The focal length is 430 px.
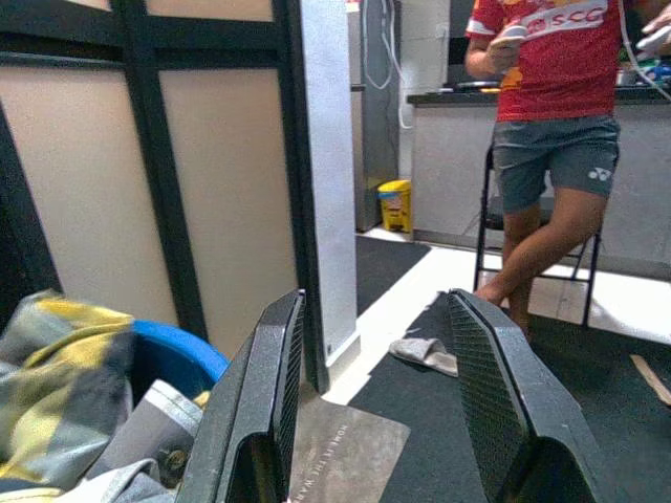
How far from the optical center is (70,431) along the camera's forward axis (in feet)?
0.813

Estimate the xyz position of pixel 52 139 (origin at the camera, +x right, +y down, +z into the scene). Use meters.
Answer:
(-0.402, -0.148, 0.599)

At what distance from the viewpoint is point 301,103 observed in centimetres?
93.2

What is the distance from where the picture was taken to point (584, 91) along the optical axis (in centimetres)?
107.1

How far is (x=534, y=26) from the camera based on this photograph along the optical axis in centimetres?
109.8

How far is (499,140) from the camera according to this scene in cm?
120.3

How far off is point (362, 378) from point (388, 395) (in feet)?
0.327

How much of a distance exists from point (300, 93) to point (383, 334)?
82.2 centimetres

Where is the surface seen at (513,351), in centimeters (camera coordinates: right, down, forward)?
(3.4, 2.1, 8.1)

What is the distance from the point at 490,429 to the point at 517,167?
121.2cm

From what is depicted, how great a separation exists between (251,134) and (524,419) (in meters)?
0.875

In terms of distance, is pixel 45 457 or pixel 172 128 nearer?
pixel 45 457

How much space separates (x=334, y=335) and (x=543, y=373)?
3.739ft

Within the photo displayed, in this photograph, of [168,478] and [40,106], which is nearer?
[168,478]

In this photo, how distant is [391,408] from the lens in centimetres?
111.1

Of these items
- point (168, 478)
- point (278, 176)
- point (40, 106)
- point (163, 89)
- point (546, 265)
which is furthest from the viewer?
point (546, 265)

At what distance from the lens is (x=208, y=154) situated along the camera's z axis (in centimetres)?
81.3

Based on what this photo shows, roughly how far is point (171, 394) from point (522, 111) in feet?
3.825

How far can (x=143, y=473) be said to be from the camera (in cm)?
20.8

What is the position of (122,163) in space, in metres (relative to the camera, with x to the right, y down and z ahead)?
(-0.352, -0.132, 0.695)

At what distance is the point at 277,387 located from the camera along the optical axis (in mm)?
74

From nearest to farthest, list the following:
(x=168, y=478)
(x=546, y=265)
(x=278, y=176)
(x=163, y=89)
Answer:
1. (x=168, y=478)
2. (x=163, y=89)
3. (x=278, y=176)
4. (x=546, y=265)

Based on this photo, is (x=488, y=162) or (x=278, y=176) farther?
(x=488, y=162)
